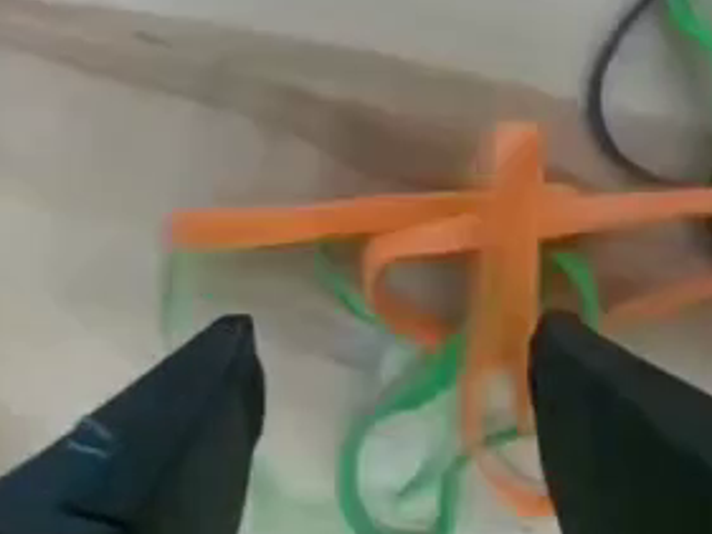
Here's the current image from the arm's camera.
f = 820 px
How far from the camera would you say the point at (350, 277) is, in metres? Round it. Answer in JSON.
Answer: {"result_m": 0.17}
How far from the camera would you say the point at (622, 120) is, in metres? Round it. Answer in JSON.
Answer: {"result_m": 0.16}
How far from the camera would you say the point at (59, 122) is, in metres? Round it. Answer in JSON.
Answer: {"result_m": 0.17}
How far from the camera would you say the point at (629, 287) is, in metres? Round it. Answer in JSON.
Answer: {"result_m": 0.16}
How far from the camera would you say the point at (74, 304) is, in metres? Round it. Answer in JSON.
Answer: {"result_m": 0.18}
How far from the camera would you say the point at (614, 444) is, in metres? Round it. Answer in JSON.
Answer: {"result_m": 0.08}
